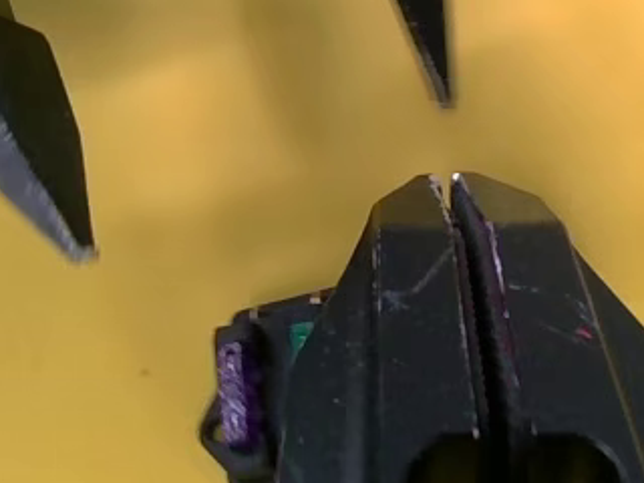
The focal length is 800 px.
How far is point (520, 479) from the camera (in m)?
0.06
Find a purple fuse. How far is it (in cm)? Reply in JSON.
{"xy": [238, 371], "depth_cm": 16.5}
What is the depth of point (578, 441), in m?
0.06
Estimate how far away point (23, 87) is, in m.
0.16
